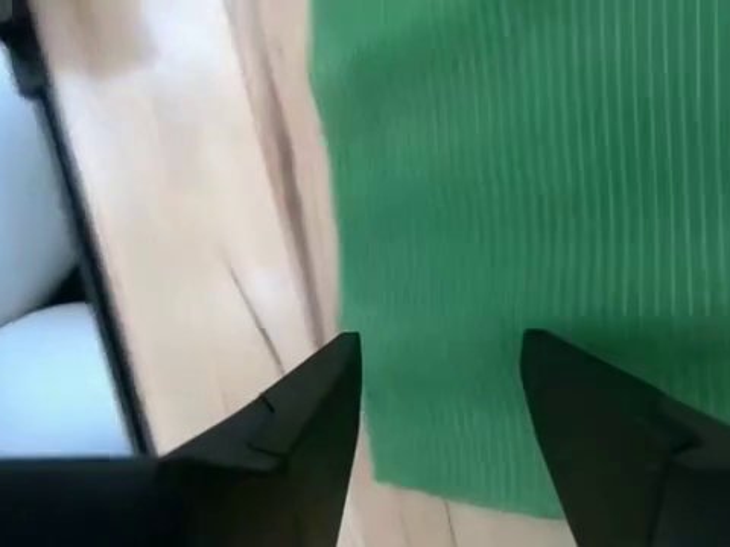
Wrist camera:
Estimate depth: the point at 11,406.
Roughly 19.8 in
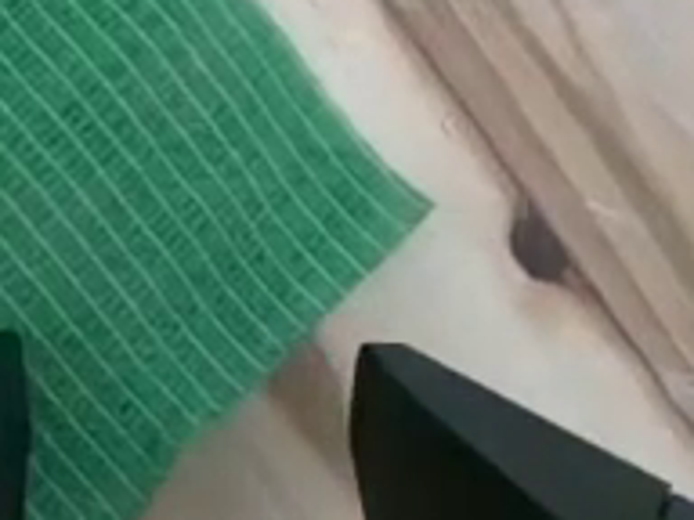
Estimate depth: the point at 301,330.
Roughly 4.6 in
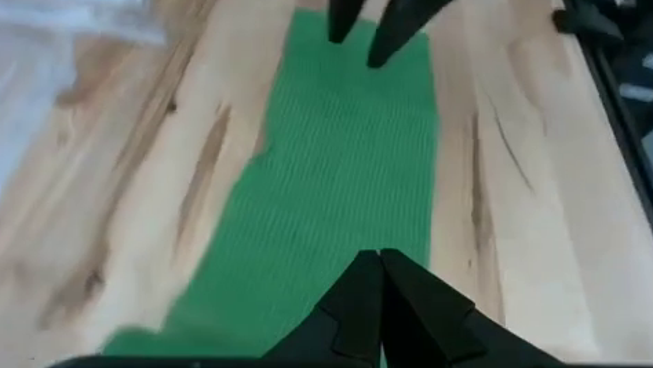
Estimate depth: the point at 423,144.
Roughly 10.4 in
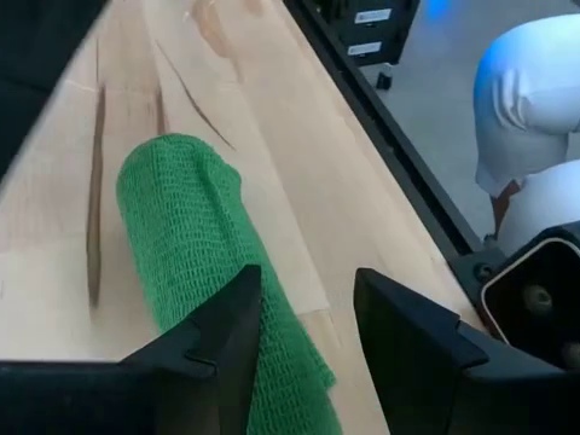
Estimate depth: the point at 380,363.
Roughly 3.4 in
